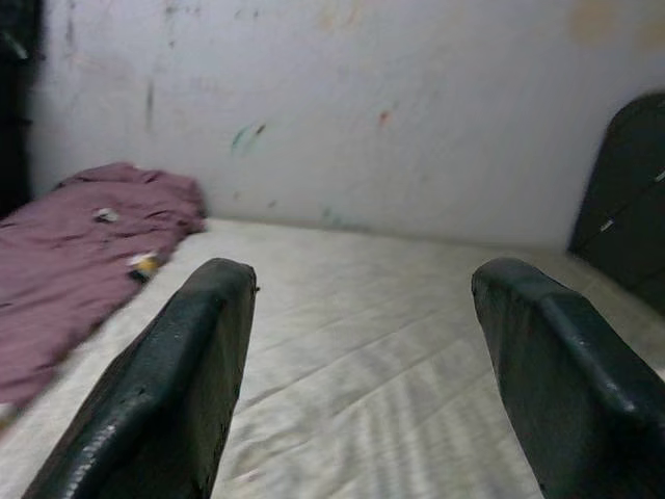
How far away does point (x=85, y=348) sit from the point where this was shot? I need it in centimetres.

70.7 cm.

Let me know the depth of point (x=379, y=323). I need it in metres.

0.872 m.

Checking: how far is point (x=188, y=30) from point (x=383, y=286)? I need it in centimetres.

90.1 cm.

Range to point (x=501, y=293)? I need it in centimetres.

8.9 cm.

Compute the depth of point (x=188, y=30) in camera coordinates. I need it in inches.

46.9 in.

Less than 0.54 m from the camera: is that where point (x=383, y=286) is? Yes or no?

No.

